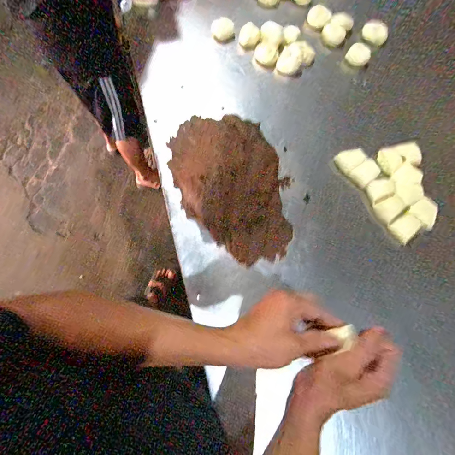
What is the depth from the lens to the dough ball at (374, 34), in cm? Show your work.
Opposite edges: (375, 19), (375, 46)
Actual size across the line of sight ~ 7.2 cm
Size in the image = 46 - 19 = 27 px
Focal length ~ 290 px
Depth = focal length * actual size / size in the image = 290 * 7.2 / 27 = 77.3 cm
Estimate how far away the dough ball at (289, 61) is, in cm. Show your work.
Opposite edges: (291, 43), (291, 76)
Actual size across the line of sight ~ 8.2 cm
Size in the image = 76 - 43 = 33 px
Depth = focal length * actual size / size in the image = 290 * 8.2 / 33 = 72.1 cm
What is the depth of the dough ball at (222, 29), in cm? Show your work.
Opposite edges: (222, 16), (222, 43)
Actual size across the line of sight ~ 6.8 cm
Size in the image = 43 - 16 = 27 px
Depth = focal length * actual size / size in the image = 290 * 6.8 / 27 = 73.0 cm
